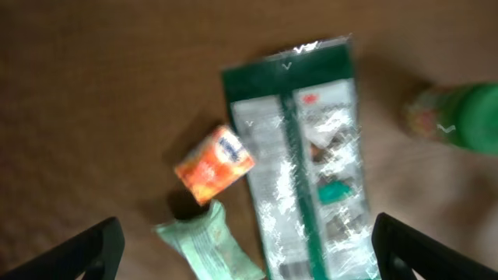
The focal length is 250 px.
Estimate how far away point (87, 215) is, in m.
0.286
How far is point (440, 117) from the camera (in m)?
0.246
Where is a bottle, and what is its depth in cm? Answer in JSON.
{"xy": [452, 113], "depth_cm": 23.0}
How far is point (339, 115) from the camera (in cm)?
27.2
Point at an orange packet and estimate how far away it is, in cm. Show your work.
Location: (219, 162)
Edges: (185, 185), (240, 143)
Apparent size = sqrt((240 - 185)**2 + (185 - 143)**2) = 69 px
True size ~ 7.0 cm
Depth = focal length * true size / apparent size = 250 * 7.0 / 69 = 25.4 cm
